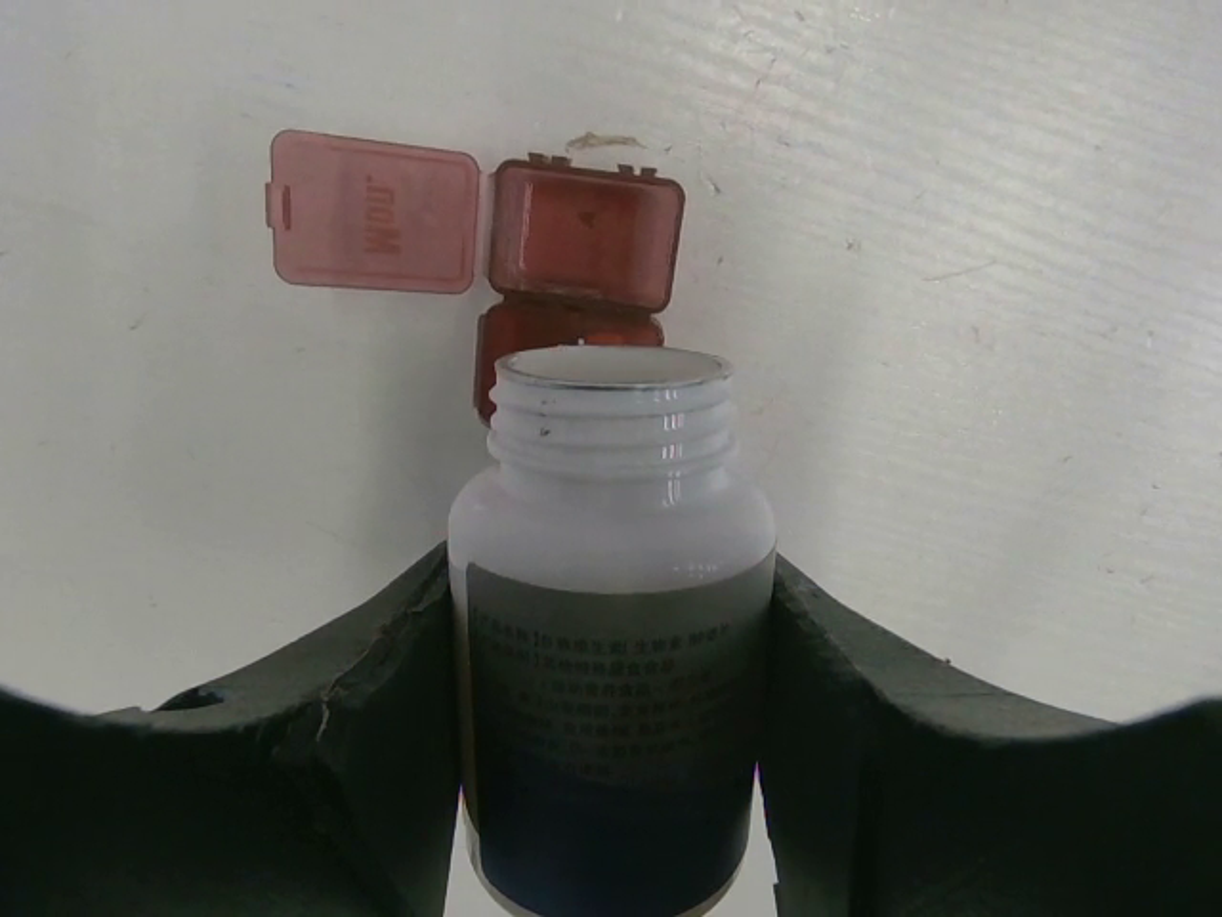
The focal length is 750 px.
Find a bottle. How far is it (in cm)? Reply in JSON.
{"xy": [613, 549], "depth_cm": 9.6}
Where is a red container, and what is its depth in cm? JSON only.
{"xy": [367, 214], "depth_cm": 14.3}
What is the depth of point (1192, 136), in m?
0.155
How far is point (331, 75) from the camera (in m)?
0.164
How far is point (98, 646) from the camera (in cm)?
22.4
